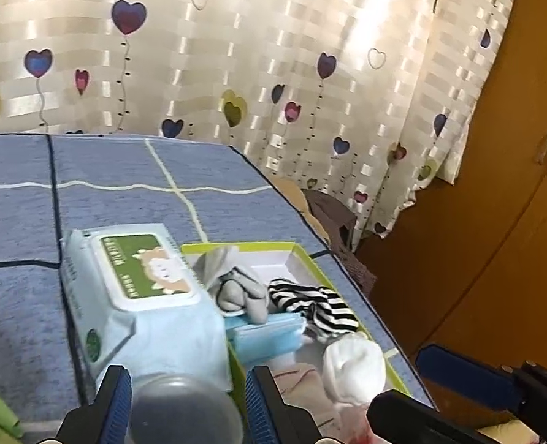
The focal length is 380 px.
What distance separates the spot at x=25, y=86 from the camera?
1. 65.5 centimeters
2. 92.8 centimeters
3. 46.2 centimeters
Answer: 3.
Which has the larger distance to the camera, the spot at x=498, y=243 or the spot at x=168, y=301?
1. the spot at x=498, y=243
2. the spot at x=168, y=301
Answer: 1.
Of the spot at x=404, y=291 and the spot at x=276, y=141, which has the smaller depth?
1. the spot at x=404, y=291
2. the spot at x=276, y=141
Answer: 2.
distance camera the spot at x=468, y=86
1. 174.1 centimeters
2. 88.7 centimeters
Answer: 2.
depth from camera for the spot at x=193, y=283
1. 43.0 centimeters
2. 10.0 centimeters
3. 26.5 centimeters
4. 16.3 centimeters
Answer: 3.
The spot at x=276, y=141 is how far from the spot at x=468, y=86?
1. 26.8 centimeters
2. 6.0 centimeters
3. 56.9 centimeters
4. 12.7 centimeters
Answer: 3.
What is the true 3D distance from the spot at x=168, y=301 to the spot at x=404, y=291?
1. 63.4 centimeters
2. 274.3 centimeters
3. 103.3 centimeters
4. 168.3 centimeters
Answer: 3.
